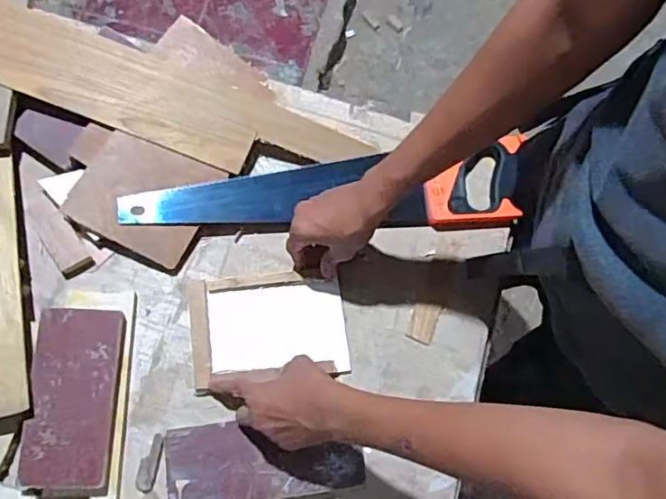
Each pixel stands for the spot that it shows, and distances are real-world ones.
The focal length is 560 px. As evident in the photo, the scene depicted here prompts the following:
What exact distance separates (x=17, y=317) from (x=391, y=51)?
127.6 centimetres

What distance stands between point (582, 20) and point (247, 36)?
1166 mm

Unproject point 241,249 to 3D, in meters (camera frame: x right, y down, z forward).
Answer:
(-0.116, 0.001, 0.707)

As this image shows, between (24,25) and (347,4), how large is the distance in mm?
1052

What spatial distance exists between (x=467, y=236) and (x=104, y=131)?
0.485 metres

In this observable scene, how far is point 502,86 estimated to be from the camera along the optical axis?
0.467 metres

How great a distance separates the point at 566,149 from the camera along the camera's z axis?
1.910 feet

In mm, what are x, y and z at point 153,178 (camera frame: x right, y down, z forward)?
(-224, -88, 687)

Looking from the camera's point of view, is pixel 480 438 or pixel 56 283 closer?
pixel 480 438

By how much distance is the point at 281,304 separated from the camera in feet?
2.271

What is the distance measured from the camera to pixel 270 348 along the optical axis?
26.57 inches

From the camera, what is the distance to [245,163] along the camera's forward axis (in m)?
0.715

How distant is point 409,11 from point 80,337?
1373 millimetres

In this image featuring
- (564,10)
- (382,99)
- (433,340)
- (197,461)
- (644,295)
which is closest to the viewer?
(644,295)

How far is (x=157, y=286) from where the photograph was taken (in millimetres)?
686

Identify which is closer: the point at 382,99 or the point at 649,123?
the point at 649,123

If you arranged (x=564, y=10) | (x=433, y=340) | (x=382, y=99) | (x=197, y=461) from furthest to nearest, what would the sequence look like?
(x=382, y=99), (x=433, y=340), (x=197, y=461), (x=564, y=10)

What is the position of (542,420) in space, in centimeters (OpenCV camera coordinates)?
(14.9, 12.2, 41.1)

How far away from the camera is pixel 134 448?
0.635m

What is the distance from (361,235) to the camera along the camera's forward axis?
0.617m

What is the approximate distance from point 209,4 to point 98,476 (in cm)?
122.7

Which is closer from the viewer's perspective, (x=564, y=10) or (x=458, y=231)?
(x=564, y=10)

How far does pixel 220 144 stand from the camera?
71.0cm
